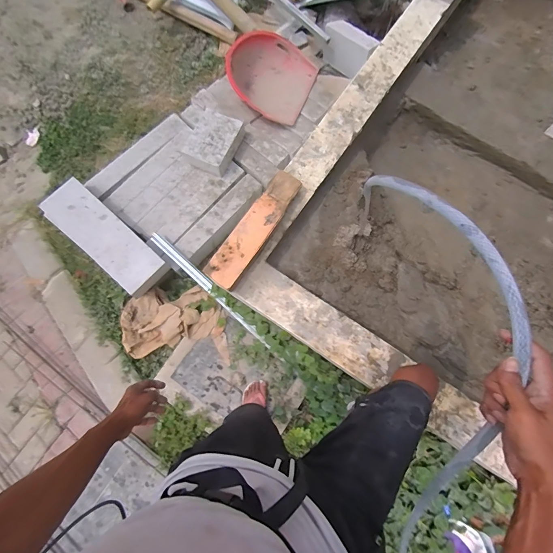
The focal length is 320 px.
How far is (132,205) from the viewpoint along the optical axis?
1500 millimetres

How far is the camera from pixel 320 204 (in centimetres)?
130.1

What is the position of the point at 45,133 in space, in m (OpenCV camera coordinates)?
(-1.341, -0.831, 1.881)

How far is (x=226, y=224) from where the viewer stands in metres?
1.516

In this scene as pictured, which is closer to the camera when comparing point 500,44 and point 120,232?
point 120,232

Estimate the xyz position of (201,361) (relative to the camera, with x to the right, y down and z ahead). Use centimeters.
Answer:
(-31.8, 35.9, 137.2)

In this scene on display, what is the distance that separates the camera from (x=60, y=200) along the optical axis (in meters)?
1.375

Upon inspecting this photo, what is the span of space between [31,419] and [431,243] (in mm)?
1883

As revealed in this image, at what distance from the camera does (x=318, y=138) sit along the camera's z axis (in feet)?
4.163

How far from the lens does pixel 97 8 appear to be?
6.454 ft

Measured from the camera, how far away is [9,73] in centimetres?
194.6

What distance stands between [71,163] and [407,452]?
208.1cm

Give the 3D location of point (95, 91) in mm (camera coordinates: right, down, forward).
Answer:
(-1040, -1065, 1864)

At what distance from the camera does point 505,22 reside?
1.649 meters

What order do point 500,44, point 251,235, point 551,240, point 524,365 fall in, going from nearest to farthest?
point 524,365 → point 251,235 → point 551,240 → point 500,44

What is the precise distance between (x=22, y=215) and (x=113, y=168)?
0.696 m

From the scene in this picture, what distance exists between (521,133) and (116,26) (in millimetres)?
2259

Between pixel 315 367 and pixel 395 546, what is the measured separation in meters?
0.764

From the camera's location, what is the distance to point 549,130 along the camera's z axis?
4.804ft

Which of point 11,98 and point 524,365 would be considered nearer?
point 524,365

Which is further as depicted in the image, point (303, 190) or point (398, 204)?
point (398, 204)

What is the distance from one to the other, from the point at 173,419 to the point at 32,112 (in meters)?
1.912

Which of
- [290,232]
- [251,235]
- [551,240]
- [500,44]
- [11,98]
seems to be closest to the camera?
[251,235]
